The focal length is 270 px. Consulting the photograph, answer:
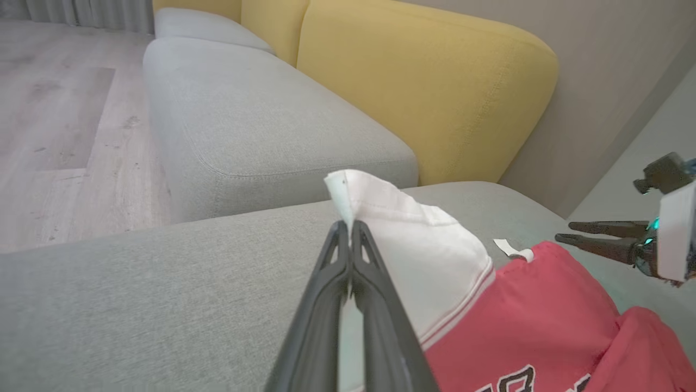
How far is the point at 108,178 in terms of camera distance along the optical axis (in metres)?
0.833

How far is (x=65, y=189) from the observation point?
75.1 cm

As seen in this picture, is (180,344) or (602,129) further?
(602,129)

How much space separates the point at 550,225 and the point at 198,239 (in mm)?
593

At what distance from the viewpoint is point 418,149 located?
0.782m

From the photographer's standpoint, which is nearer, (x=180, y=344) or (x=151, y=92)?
(x=180, y=344)

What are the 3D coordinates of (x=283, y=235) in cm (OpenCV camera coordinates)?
(-7.4, 3.1, 30.3)

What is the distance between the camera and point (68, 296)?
19.4 cm

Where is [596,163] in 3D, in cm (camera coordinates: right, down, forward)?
(68.2, -12.3, 70.5)

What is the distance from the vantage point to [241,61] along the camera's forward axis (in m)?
0.928

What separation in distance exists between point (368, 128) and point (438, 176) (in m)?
0.241

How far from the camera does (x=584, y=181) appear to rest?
758mm

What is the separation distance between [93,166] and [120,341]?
3.291 feet

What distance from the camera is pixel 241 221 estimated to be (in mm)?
312

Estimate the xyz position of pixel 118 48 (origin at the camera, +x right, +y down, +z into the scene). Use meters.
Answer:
(-1.720, -1.193, 1.887)

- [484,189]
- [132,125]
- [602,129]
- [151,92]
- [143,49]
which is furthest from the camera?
[143,49]

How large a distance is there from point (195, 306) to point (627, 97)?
983mm

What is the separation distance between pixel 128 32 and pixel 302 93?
9.008 ft

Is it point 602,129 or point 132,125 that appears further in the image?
point 132,125

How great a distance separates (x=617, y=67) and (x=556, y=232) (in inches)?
20.33

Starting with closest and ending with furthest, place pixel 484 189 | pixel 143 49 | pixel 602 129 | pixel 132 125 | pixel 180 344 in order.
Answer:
1. pixel 180 344
2. pixel 484 189
3. pixel 602 129
4. pixel 132 125
5. pixel 143 49

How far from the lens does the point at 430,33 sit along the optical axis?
0.725m

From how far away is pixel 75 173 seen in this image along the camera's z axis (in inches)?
32.02
